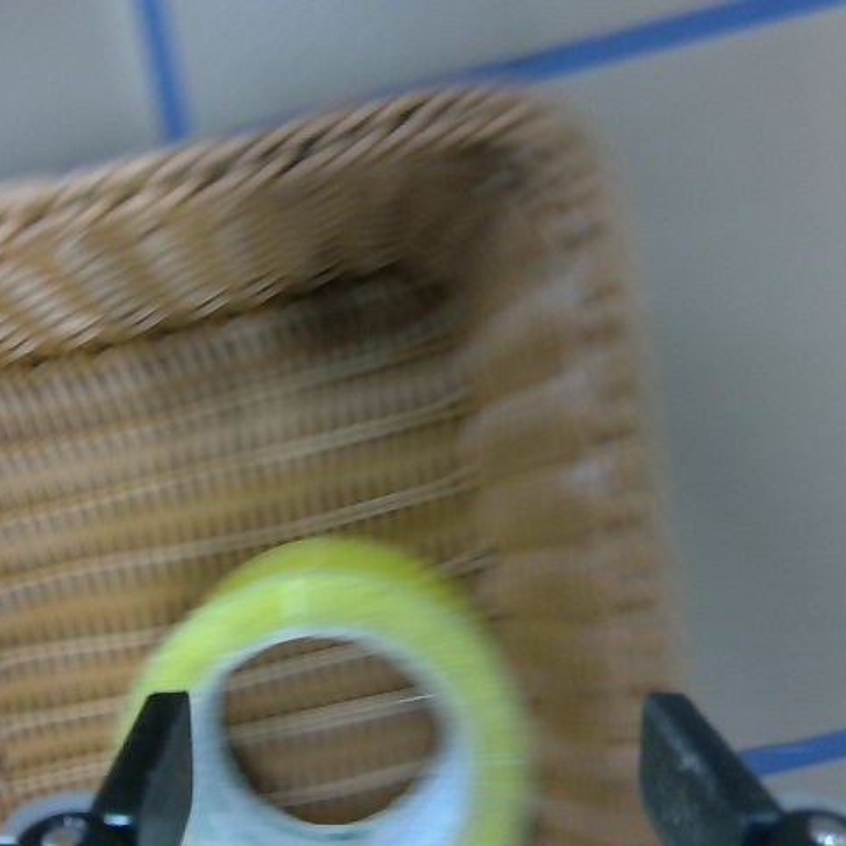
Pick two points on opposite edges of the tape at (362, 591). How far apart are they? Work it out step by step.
Actual size ≈ 10.7 cm
Edge pixels: (133, 692), (517, 692)
Size in the image = 517 − 133 = 384 px
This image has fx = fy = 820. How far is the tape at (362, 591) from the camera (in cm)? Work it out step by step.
Depth = focal length × actual size / size in the image = 820 × 10.7 / 384 = 22.8 cm
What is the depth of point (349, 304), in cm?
26.3
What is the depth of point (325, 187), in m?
0.198
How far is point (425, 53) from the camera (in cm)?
26.0
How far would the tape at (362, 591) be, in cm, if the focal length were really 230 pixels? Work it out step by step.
Depth = focal length × actual size / size in the image = 230 × 10.7 / 384 = 6.4 cm
